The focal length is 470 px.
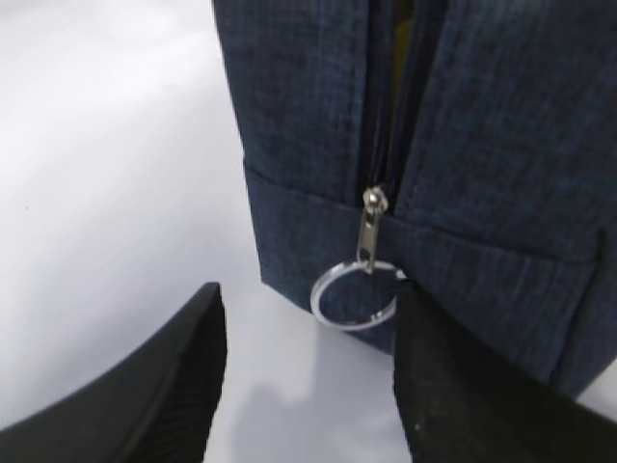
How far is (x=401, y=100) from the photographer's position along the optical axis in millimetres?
102

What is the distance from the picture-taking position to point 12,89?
1.314 feet

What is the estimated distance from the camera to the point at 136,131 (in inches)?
12.82

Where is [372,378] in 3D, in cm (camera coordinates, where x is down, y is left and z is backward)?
(6.3, -2.4, -18.2)

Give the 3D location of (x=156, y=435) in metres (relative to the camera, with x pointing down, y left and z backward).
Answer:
(0.033, 0.023, -0.071)

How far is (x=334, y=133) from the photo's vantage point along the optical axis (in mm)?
116

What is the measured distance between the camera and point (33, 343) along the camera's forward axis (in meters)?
0.22

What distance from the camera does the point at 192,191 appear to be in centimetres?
27.4

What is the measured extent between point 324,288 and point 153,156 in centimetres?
18.8

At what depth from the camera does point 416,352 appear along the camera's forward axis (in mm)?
100

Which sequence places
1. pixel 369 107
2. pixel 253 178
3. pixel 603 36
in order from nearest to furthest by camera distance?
pixel 603 36 < pixel 369 107 < pixel 253 178

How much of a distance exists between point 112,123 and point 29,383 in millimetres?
191

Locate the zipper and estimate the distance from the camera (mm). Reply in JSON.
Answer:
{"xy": [386, 106], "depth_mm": 107}

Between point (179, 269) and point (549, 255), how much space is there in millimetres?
175

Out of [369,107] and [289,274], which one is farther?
[289,274]

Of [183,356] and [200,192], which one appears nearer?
[183,356]

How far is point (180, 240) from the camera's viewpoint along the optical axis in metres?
0.25

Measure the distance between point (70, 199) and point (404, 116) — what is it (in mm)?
247
